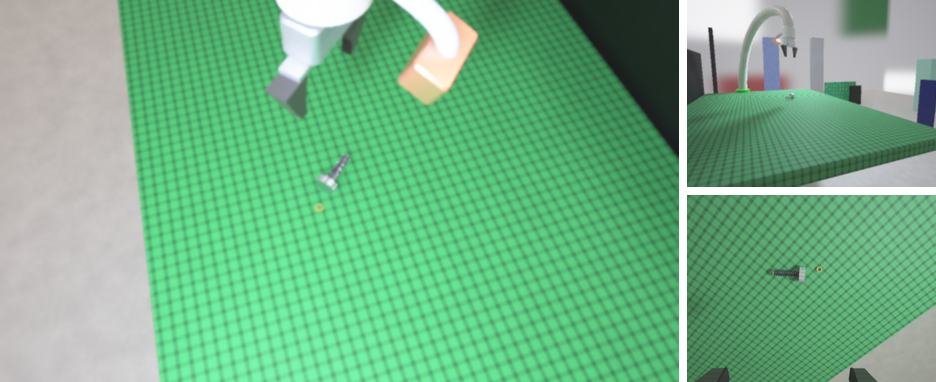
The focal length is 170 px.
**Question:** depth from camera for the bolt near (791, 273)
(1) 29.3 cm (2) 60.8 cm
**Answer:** 1

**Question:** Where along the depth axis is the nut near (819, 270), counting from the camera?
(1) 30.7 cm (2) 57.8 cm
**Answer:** 1

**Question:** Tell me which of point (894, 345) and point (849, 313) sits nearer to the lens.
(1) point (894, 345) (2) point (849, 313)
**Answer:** 2

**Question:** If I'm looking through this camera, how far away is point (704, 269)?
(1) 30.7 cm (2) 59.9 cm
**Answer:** 1

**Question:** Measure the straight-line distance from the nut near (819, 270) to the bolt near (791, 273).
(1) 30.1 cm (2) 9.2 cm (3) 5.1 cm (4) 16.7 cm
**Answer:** 3

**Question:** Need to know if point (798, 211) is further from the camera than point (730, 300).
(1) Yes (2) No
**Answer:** 2

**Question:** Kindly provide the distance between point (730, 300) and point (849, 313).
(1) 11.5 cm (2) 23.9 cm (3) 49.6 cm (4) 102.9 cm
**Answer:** 2

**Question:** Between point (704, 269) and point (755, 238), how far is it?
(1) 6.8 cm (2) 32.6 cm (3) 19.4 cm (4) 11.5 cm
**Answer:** 4

